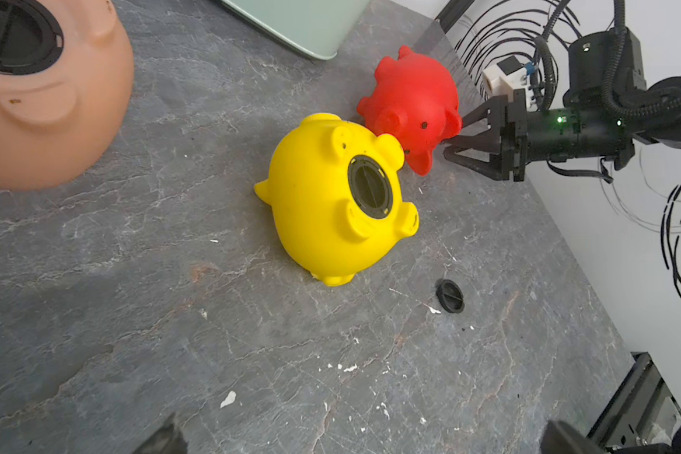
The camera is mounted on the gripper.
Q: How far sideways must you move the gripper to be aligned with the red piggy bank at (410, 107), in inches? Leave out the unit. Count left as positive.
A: -2.1
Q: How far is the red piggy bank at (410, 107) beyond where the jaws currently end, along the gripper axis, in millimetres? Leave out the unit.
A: 369
